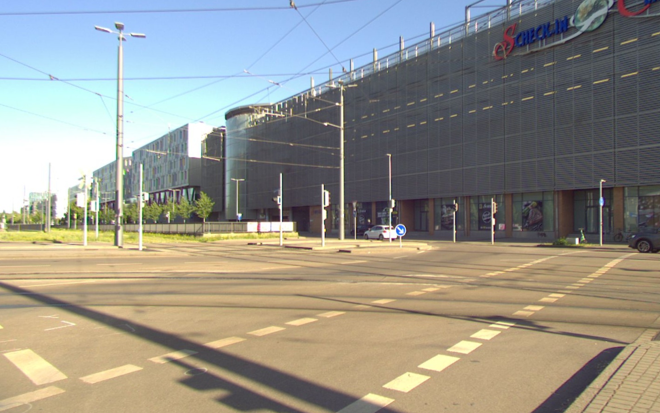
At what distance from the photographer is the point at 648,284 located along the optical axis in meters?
10.6

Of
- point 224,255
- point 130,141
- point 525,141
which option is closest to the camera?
point 224,255

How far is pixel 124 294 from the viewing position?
392 inches

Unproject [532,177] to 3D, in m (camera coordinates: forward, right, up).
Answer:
(44.45, 19.80, 2.70)

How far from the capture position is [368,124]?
2536 inches

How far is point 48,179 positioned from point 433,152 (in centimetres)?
5041

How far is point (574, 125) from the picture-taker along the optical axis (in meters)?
41.1

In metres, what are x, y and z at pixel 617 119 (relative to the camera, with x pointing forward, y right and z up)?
(38.06, 24.31, 7.09)

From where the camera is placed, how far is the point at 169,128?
29.9 m

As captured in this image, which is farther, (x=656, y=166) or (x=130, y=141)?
(x=656, y=166)

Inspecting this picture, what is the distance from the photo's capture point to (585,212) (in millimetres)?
42340

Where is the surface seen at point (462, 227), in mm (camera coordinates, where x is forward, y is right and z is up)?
(50995, 14748, -2244)

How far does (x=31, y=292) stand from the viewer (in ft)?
33.9

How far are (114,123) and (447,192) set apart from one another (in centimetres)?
3626

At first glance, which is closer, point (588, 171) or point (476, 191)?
point (588, 171)

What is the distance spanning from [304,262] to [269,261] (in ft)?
5.11

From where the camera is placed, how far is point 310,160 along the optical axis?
255ft

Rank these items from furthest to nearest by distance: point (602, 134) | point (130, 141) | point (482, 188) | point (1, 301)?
point (482, 188) → point (602, 134) → point (130, 141) → point (1, 301)

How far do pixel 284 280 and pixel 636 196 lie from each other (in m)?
36.7

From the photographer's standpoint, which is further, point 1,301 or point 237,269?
point 237,269

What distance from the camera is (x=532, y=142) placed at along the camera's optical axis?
44.8m

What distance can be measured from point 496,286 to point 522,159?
38185 mm

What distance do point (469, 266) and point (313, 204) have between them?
60.4 metres
